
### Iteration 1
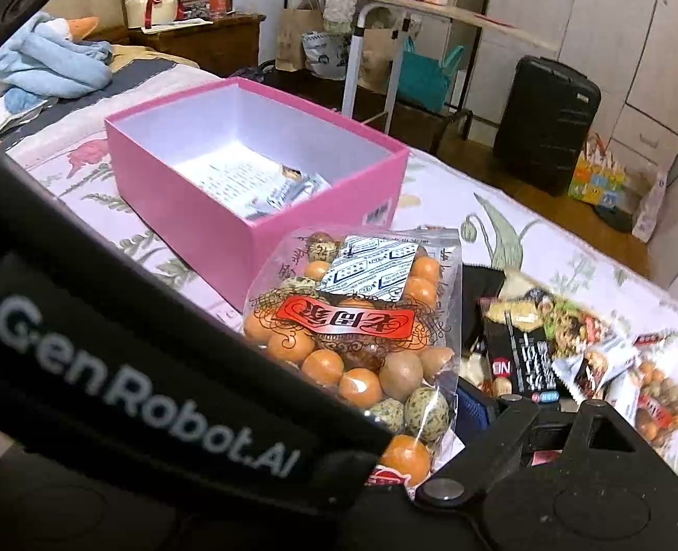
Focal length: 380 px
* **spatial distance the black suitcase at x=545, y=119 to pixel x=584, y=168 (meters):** 0.31
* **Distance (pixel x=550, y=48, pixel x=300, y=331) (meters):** 0.94
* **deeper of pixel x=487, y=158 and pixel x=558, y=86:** pixel x=487, y=158
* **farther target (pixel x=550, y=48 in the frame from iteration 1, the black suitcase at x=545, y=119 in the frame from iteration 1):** black suitcase at x=545, y=119 in the frame from iteration 1
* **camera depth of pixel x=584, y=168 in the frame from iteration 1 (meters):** 1.41

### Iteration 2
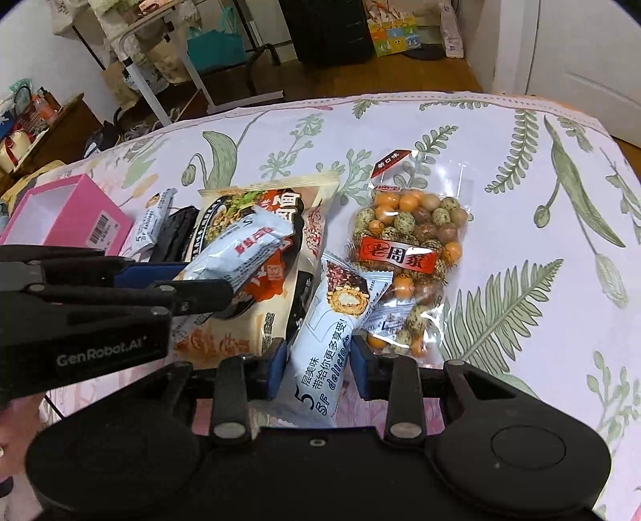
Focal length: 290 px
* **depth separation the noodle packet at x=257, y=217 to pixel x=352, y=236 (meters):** 0.06

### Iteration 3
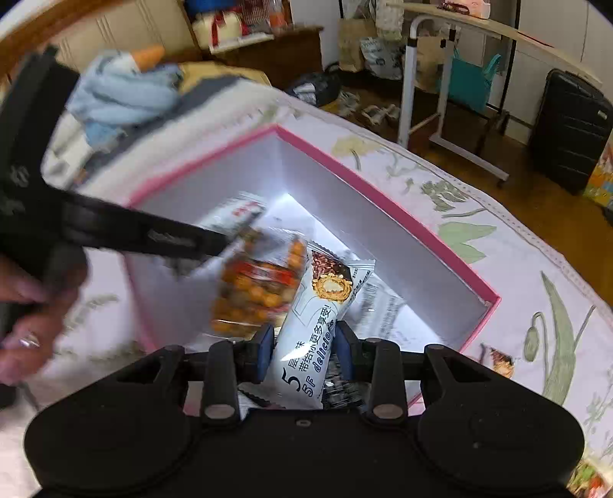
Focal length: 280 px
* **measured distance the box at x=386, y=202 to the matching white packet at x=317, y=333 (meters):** 0.14
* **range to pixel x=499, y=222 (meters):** 0.33
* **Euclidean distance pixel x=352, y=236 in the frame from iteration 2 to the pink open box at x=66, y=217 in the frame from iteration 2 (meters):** 0.32

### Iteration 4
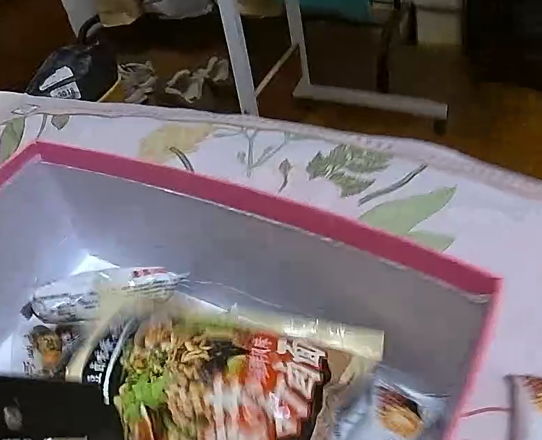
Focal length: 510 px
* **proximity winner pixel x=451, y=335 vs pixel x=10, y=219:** pixel x=451, y=335
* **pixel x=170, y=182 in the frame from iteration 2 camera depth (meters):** 0.37
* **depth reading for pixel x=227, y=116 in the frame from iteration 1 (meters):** 0.51
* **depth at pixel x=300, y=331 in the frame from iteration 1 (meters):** 0.15
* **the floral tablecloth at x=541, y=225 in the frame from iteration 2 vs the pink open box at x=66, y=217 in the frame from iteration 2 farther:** pink open box
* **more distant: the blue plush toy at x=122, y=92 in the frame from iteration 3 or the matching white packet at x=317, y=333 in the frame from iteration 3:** blue plush toy
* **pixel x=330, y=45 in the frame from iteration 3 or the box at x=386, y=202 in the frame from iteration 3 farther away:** pixel x=330, y=45 in the frame from iteration 3
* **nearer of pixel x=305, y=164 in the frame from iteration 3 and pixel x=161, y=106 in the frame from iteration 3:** pixel x=305, y=164 in the frame from iteration 3
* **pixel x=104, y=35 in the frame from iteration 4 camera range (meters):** 1.68
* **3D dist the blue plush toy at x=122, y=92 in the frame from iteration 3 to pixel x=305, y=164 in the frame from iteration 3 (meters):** 0.65
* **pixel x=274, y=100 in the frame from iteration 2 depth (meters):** 1.17
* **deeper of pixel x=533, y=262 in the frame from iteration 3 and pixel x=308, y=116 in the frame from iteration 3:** pixel x=308, y=116 in the frame from iteration 3
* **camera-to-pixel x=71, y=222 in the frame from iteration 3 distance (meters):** 0.09
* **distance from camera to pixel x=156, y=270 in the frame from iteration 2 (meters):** 0.17
